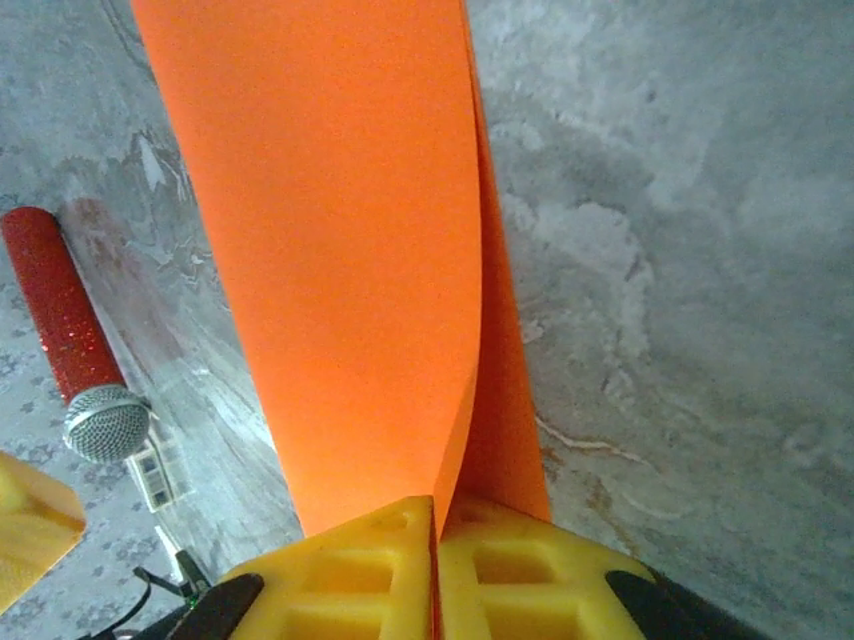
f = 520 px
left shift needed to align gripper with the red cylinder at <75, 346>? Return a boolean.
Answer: True
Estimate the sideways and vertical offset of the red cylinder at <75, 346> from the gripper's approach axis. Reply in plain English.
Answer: Move 25.1cm left and 10.0cm down.
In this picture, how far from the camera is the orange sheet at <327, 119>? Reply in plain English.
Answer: Maybe 8.3cm.
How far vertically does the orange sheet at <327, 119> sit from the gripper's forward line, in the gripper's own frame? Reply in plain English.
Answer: Just 6.6cm up.
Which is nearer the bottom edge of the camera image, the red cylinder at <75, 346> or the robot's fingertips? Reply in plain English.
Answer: The robot's fingertips are closer to the bottom edge than the red cylinder at <75, 346>.
